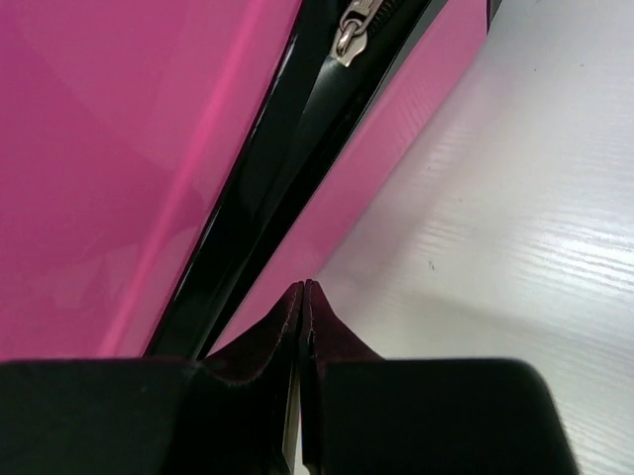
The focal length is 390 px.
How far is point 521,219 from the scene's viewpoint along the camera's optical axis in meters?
0.217

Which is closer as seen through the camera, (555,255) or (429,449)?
(429,449)

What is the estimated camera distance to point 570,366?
0.659 feet

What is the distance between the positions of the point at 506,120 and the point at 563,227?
0.068 metres

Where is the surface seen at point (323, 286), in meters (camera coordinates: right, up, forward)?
(0.003, -0.031, 0.262)

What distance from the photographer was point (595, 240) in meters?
0.201

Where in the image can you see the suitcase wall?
[119, 148]

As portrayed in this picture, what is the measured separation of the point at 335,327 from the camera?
0.099 meters

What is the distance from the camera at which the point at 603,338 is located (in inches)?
7.72

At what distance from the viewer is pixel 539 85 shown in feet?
0.725

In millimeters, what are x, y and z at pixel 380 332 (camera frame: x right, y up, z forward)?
(39, -58, 244)

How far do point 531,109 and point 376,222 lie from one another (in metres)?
0.109

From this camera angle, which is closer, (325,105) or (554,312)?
(325,105)

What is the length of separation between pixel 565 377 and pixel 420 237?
0.105 meters

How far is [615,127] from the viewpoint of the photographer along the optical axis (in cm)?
20.4

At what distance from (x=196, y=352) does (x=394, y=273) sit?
12.4 cm

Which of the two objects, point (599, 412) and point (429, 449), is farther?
point (599, 412)

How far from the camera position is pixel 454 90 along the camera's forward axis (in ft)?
0.788

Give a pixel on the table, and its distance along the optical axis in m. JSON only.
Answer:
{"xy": [515, 246], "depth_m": 0.217}
